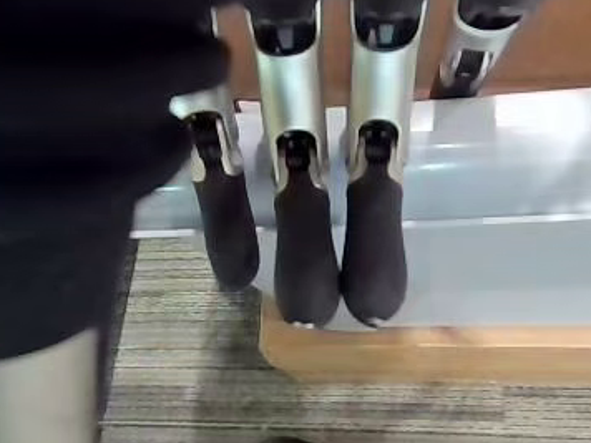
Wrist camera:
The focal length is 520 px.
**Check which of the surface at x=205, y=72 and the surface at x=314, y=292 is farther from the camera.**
surface at x=314, y=292

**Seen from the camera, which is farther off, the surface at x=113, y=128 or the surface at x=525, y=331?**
surface at x=525, y=331

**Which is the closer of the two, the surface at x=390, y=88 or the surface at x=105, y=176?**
surface at x=105, y=176

